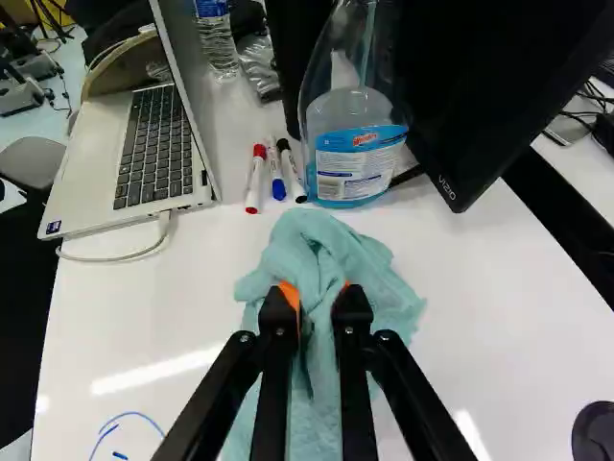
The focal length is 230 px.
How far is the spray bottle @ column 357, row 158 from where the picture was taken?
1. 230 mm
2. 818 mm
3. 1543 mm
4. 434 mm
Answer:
1
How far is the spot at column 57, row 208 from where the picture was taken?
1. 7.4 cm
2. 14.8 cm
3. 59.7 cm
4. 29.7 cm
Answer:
4
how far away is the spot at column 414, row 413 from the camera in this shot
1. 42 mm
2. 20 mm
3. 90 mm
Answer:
3
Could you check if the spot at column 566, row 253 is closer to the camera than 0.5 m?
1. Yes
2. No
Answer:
1
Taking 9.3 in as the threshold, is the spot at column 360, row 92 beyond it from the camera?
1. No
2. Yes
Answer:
1
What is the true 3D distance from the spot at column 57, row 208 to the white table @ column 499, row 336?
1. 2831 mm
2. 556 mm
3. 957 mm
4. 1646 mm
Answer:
2
